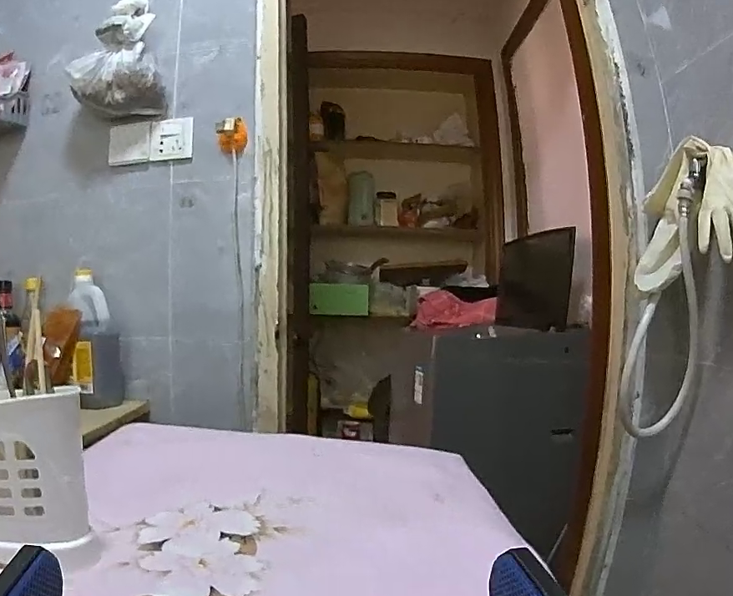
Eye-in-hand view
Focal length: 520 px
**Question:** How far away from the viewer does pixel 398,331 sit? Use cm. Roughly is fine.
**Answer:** Approximately 220 cm.

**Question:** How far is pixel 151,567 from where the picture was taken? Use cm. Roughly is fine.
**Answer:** Looks like 29 cm.

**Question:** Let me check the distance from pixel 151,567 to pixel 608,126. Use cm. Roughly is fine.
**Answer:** ~111 cm

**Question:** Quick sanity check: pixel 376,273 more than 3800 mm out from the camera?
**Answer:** no

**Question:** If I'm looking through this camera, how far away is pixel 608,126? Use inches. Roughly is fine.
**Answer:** That's 38 in.

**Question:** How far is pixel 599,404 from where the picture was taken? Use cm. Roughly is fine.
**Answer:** The camera is 100 cm from pixel 599,404.

